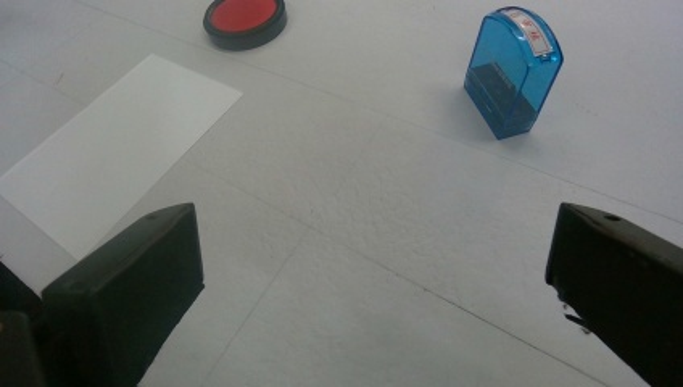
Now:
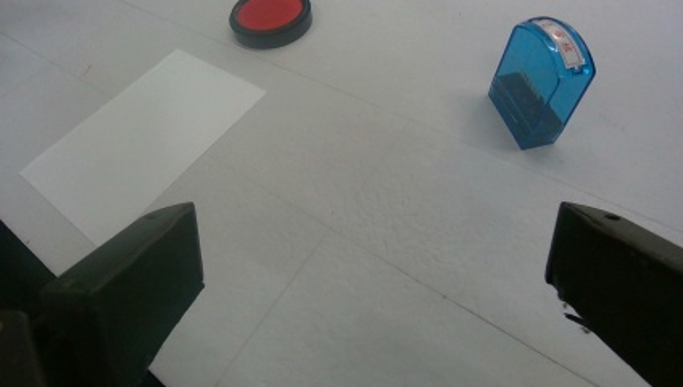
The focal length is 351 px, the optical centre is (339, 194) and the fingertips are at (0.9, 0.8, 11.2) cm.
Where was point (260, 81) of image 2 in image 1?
[236, 82]
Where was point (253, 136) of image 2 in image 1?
[230, 138]
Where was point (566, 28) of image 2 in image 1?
[533, 16]
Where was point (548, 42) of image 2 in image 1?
[516, 31]
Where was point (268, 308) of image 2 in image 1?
[249, 310]
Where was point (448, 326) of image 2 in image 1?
[430, 318]
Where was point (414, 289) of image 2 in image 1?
[396, 283]
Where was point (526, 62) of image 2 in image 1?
[497, 52]
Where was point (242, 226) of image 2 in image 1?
[221, 229]
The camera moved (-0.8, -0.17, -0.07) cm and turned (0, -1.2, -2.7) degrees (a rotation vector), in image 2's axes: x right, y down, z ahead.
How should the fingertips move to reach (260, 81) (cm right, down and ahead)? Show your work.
Same point in image 1: (236, 82)
Lens distortion: small
With the camera's turn undone = (236, 82) rotated by (0, 1.2, 2.7) degrees = (249, 78)
Parallax in x = 249 - 260 = -11 px
Pixels from centre = 249 - 339 = -90 px
Depth = (focal length × move right - pixels from centre × move ahead) / parallax = (351 × (-0.8) - (-90) × (-0.07)) / (-11) = (-280.8 - 6.3) / (-11) = -287.1 / (-11) = 26.1 cm
Right of the camera = (x - centre x) × depth / focal length = (260 - 339) × 26.1 / 351 = -5.9 cm
Down from the camera = (y - centre y) × depth / focal length = (81 - 194) × 26.1 / 351 = -8.4 cm
Offset = (right, down, depth) - fingertips = (-5.9, -8.4, 26.1) - (0.9, 0.8, 11.2) = (-6.8, -9.2, 14.9) cm
Between the fingers? no
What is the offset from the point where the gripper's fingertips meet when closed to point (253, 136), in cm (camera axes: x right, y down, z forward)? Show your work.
Same point in image 1: (230, 138)
Lens distortion: small, but the shift is too small to rely on once the turn is undone
Depth by eye ≈ 23.7 cm
Right of the camera = (x - centre x) × depth / focal length = (253 - 339) × 23.7 / 351 = -5.8 cm
Down from the camera = (y - centre y) × depth / focal length = (136 - 194) × 23.7 / 351 = -3.9 cm
Offset = (right, down, depth) - fingertips = (-5.8, -3.9, 23.7) - (0.9, 0.8, 11.2) = (-6.7, -4.7, 12.5) cm
Between the fingers? no
